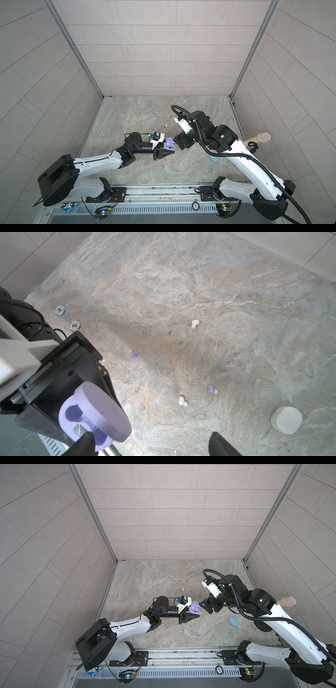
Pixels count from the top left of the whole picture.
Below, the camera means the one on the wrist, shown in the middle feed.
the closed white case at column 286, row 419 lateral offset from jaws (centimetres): right 31
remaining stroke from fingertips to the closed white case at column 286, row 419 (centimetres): 15
